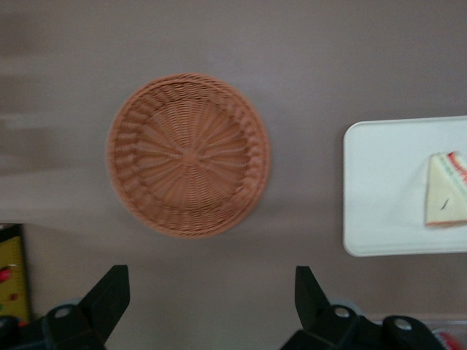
Tell me how far into the scene the woven basket near [188, 156] sits, measured from the camera. Tell me briefly. It's 546 millimeters away.
Tell me if the tool tip is pointed at the woven basket near [188, 156] with no more than 42 millimeters of miss. Answer yes or no. No.
